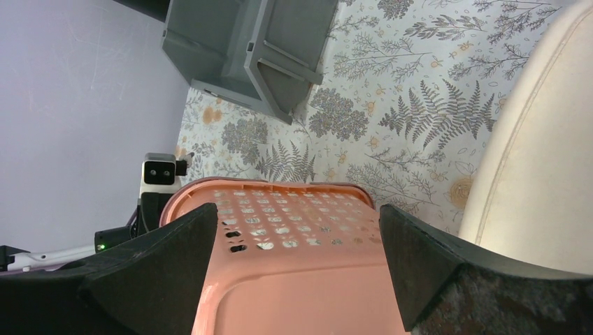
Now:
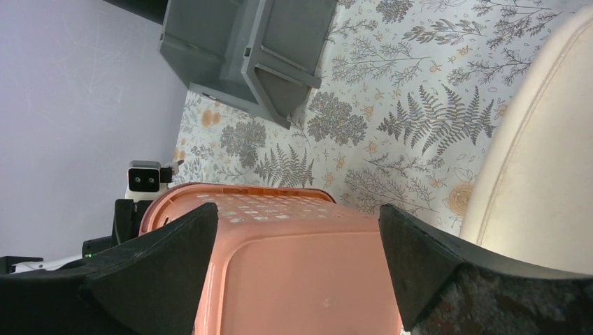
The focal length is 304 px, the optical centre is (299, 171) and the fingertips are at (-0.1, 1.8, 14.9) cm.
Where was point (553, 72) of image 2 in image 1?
[554, 59]
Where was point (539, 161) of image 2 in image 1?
[540, 148]
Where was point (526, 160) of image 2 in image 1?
[526, 149]
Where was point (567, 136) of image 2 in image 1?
[567, 122]
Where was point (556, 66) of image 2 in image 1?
[557, 53]
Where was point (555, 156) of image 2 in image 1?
[556, 143]
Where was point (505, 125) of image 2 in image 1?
[505, 118]
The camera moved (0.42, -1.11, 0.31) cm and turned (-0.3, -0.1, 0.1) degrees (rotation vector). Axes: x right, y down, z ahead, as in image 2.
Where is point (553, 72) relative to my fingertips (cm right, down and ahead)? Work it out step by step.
Same point in image 1: (554, 59)
Lens distortion: small
Without the rotation = (554, 59) rotated by (0.3, 0.1, -0.1) degrees = (555, 57)
Disparity in y = 57 - 72 = -15 px
Pixels from centre = 57 - 171 = -114 px
Depth = (focal length * move down - pixels from centre * move ahead) / disparity = (304 * (-1.11) - (-114) * 0.31) / (-15) = (-337.44 - (-35.34)) / (-15) = -302.1 / (-15) = 20.1 cm
Right of the camera: about 17.1 cm
Down from the camera: about -6.7 cm
Offset = (right, down, depth) - fingertips = (17.1, -6.7, 20.1) - (-0.1, 1.8, 14.9) = (17.2, -8.5, 5.2) cm
Is that point where the fingertips would close? no
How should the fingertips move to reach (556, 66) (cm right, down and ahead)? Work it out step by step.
Same point in image 1: (557, 53)
Lens distortion: small
Without the rotation = (557, 53) rotated by (0.3, 0.1, -0.1) degrees = (558, 51)
Disparity in y = 51 - 66 = -15 px
Pixels from centre = 51 - 171 = -120 px
Depth = (focal length * move down - pixels from centre * move ahead) / disparity = (304 * (-1.11) - (-120) * 0.31) / (-15) = (-337.44 - (-37.2)) / (-15) = -300.24 / (-15) = 20.0 cm
Right of the camera: about 17.2 cm
Down from the camera: about -7.0 cm
Offset = (right, down, depth) - fingertips = (17.2, -7.0, 20.0) - (-0.1, 1.8, 14.9) = (17.3, -8.8, 5.1) cm
Is that point where the fingertips would close? no
